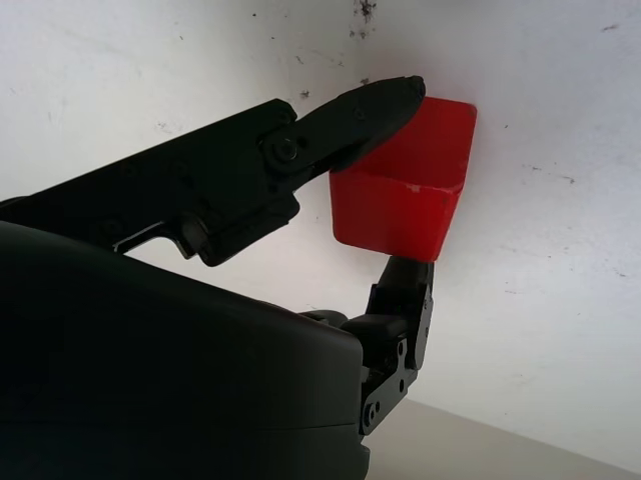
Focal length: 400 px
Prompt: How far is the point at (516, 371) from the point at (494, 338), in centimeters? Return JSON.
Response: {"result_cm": 8.0}

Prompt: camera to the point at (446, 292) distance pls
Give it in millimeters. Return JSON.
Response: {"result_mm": 298}

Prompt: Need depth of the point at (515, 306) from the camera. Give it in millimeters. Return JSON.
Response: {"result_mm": 284}

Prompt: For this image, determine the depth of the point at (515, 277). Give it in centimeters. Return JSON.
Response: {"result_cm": 25.4}

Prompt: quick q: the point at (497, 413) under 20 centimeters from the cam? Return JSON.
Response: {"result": false}

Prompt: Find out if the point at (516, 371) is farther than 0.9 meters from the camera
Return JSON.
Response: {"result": false}

